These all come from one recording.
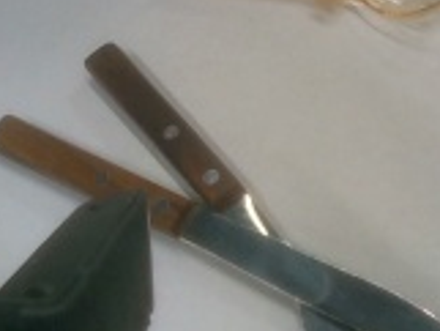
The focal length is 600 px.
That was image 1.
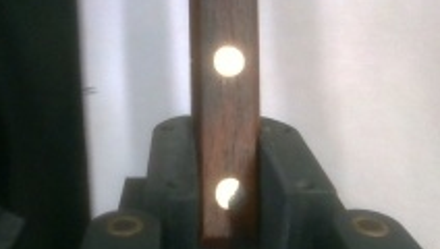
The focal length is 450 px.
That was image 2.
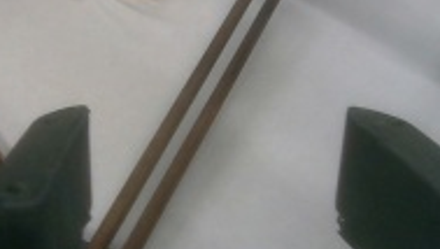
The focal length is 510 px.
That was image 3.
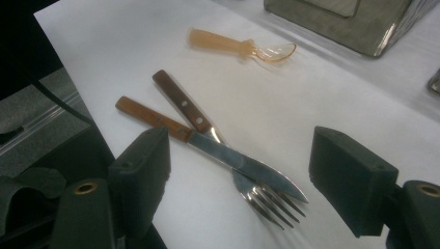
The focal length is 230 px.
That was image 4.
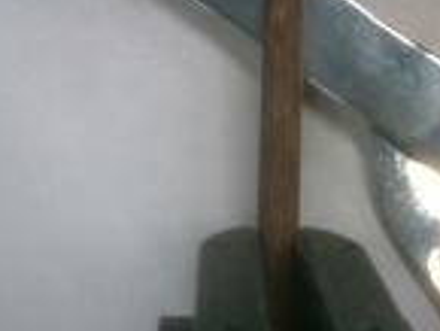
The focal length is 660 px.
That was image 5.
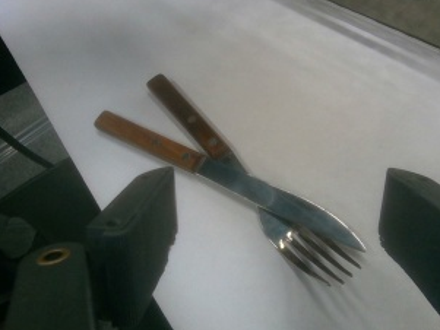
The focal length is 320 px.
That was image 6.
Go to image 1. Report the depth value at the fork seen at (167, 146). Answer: Looking through the camera, the fork seen at (167, 146) is about 21.9 centimeters away.
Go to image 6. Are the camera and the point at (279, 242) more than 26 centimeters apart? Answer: No.
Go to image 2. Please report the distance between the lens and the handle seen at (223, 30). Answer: The handle seen at (223, 30) is at a depth of 8.1 centimeters.
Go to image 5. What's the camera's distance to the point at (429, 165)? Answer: Relative to the camera, the point at (429, 165) sits at a depth of 11.1 centimeters.
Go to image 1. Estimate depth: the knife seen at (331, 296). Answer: The estimated depth of the knife seen at (331, 296) from the camera is 17.3 centimeters.
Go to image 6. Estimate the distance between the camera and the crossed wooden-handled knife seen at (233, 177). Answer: The image puts the crossed wooden-handled knife seen at (233, 177) at a depth of 19.1 centimeters.
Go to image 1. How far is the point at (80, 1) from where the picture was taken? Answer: The camera depth at the point at (80, 1) is 29.2 centimeters.
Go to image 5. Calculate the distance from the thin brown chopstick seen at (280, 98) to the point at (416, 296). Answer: The thin brown chopstick seen at (280, 98) and the point at (416, 296) are 4.1 centimeters apart.
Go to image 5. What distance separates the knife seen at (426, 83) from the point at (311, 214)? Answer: Straight-line distance, the knife seen at (426, 83) to the point at (311, 214): 2.8 centimeters.
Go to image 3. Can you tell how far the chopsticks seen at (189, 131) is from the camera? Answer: The z-distance from the camera to the chopsticks seen at (189, 131) is 19.0 centimeters.
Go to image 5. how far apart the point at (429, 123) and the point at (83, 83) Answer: From the point at (429, 123) to the point at (83, 83) it is 5.9 centimeters.
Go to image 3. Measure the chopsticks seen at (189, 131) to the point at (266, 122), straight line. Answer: The 3D distance between the chopsticks seen at (189, 131) and the point at (266, 122) comes to 2.9 centimeters.
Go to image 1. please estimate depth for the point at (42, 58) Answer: The camera depth at the point at (42, 58) is 27.6 centimeters.
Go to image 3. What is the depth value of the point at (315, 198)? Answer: The z-distance from the camera to the point at (315, 198) is 17.9 centimeters.
